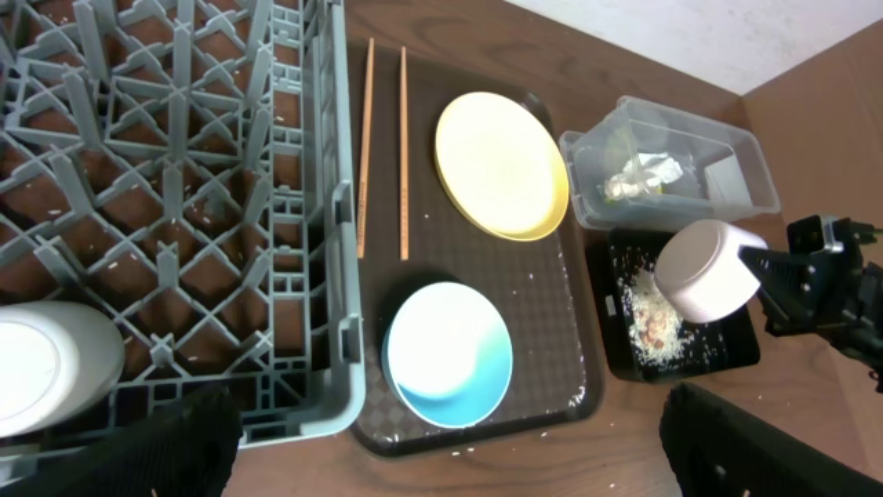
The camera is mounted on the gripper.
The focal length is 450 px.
Gust hitting the grey dish rack at x=200, y=187 on its centre-facing side: would it move left or right in the photo?
Left
If someone accidentally deleted half the image and the part of the grey dish rack at x=200, y=187 vanished, which half went, right or left?
Left
